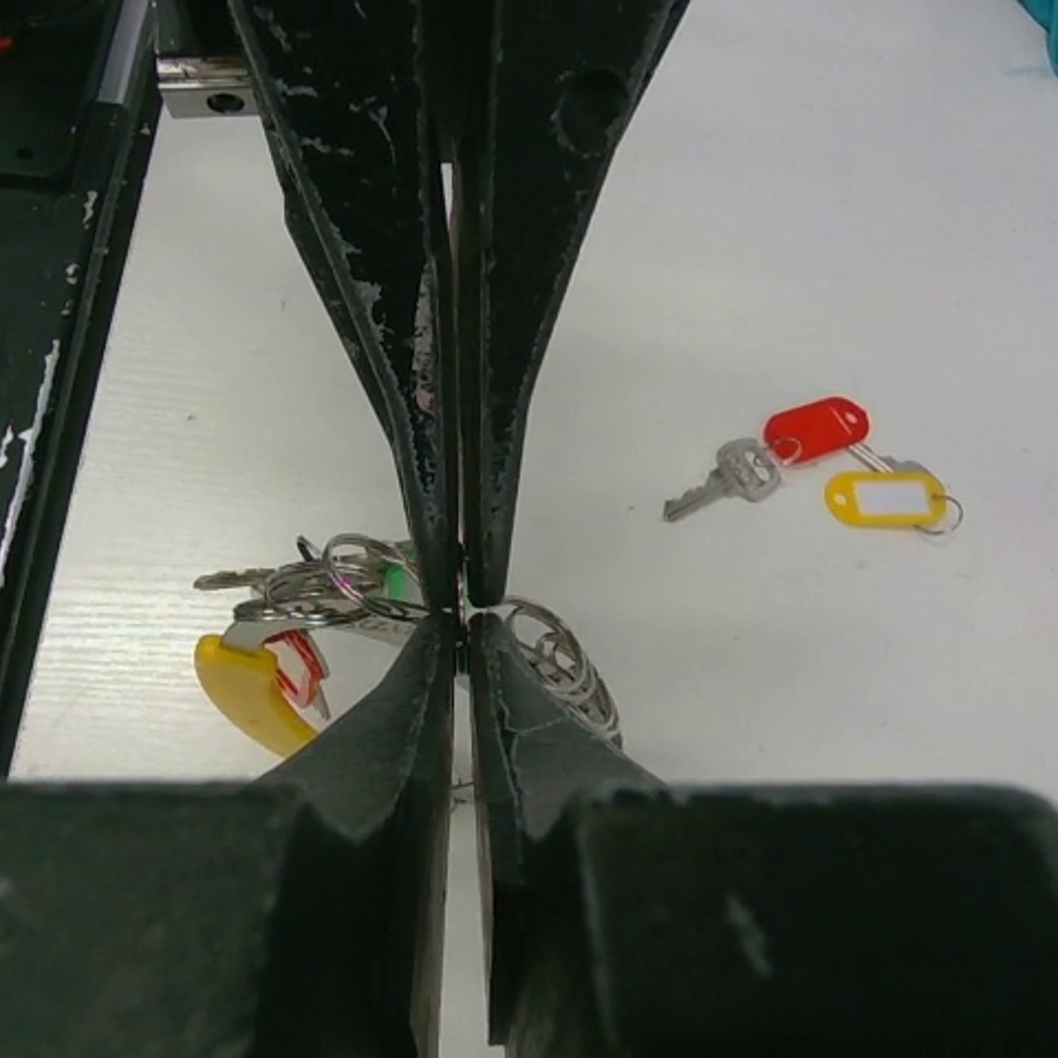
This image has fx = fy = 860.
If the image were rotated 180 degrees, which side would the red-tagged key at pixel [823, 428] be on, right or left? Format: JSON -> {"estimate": "left"}
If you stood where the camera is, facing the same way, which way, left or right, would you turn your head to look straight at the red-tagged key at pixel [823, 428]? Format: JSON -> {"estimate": "right"}
